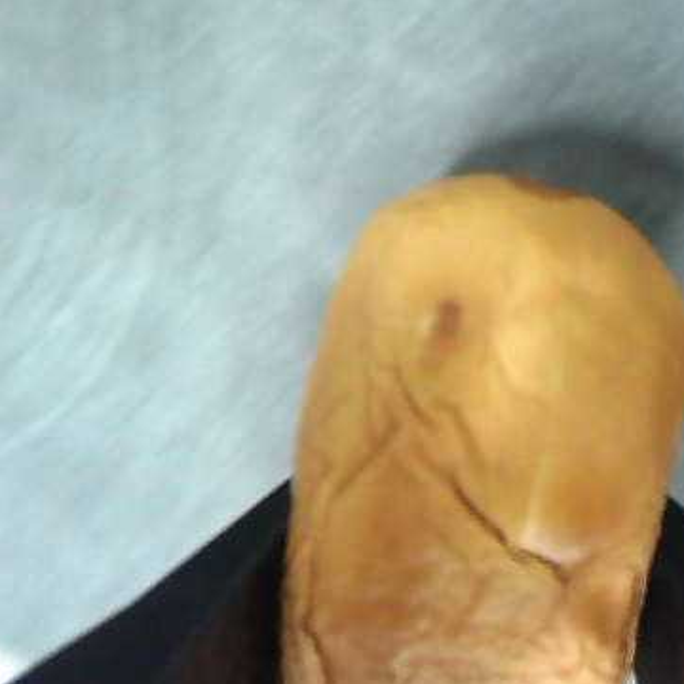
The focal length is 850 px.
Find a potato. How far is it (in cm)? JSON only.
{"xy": [487, 396], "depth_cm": 9.1}
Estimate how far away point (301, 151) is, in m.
0.134
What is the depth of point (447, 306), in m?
0.094
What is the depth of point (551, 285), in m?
0.093
